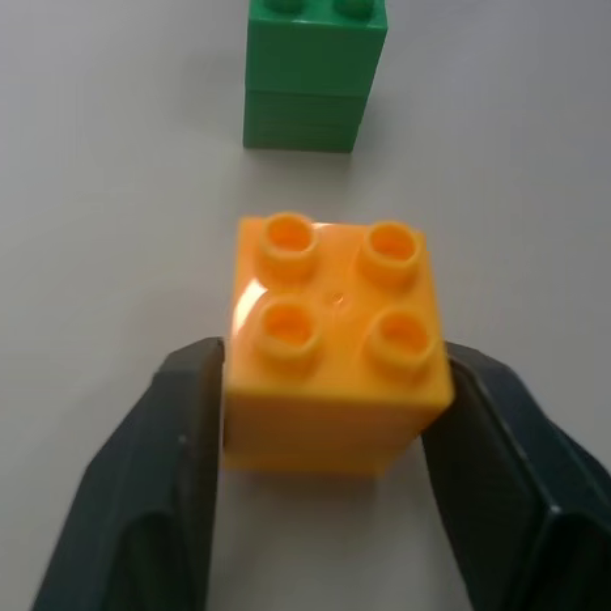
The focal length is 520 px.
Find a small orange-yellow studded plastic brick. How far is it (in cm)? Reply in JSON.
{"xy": [339, 376], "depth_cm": 7.6}
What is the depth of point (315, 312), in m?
0.081
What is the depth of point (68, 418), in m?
0.103
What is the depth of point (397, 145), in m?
0.158
